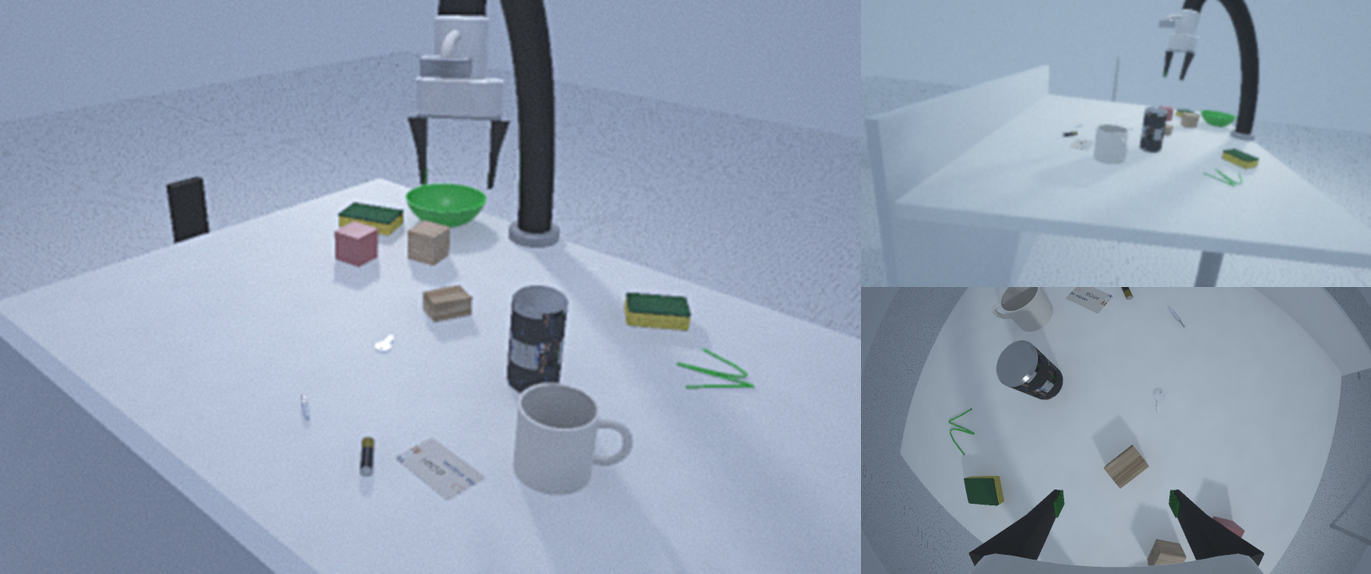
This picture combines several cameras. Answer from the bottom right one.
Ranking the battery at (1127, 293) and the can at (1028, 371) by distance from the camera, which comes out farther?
the battery
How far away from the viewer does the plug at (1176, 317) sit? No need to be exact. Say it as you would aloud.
thirty-three centimetres
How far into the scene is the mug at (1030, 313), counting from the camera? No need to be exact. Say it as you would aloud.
twenty-nine centimetres
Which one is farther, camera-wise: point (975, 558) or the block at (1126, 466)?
the block at (1126, 466)
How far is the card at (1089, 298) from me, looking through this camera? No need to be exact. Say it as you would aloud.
thirty-five centimetres
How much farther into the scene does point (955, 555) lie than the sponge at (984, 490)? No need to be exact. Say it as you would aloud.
eighty-four centimetres
